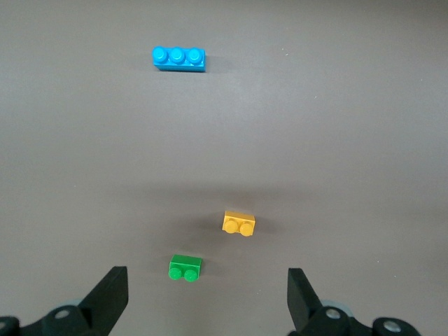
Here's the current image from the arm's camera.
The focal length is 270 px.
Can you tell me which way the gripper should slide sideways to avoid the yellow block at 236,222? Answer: Left
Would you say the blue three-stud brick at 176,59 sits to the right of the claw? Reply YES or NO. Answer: NO
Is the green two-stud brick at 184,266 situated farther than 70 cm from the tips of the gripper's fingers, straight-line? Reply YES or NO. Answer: NO
